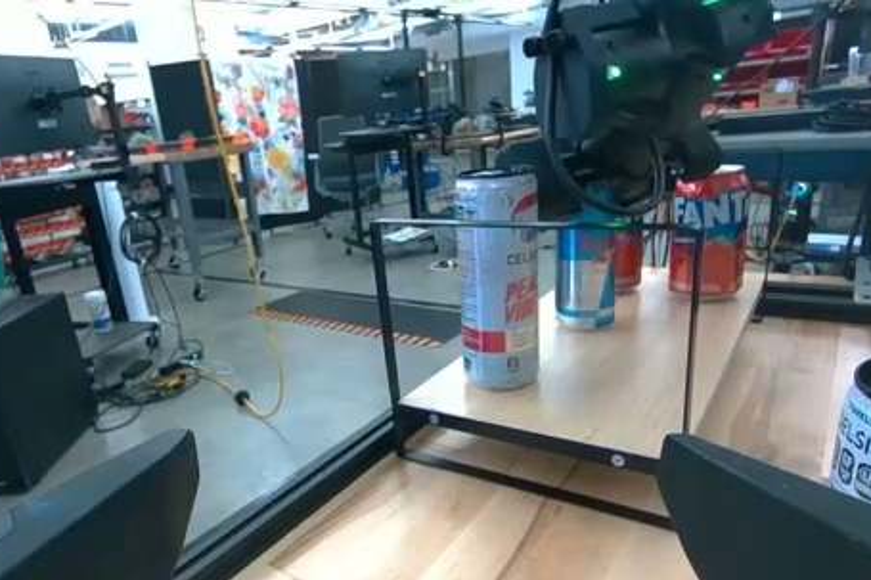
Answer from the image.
<question>Am I to the right of the can @ (494, 192), meaning I should slide left? (yes/no)</question>
<answer>No.</answer>
<question>Tell me whether the jaws would still fall short of the can @ (494, 192) once pushed 54cm along their axis. (yes/no)</question>
<answer>No.</answer>
<question>How far is the can @ (494, 192) displaced vertically from the end effector's aim, in the end effector frame? Measure in cm.</question>
<answer>Up: 1.4cm.</answer>
